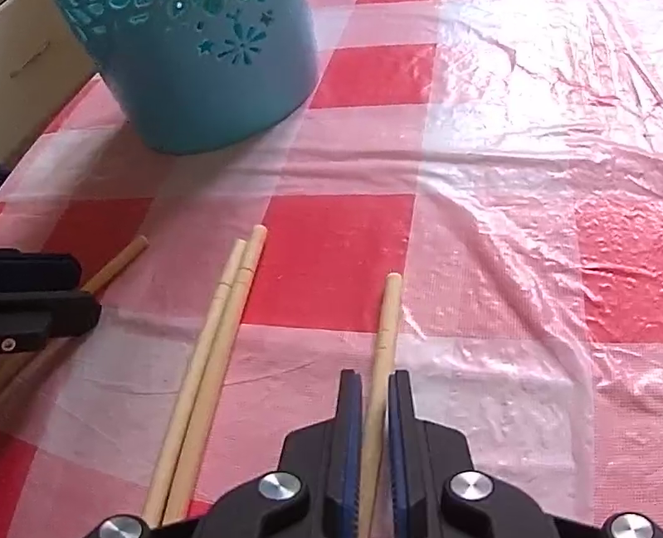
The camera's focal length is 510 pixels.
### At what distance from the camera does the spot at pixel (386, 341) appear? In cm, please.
14.3

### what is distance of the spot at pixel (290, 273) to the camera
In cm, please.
17.0

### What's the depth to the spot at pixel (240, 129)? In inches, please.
8.7

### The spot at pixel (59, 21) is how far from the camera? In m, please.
1.109

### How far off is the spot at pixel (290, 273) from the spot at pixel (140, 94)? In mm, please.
108

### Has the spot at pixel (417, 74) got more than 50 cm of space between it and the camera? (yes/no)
no

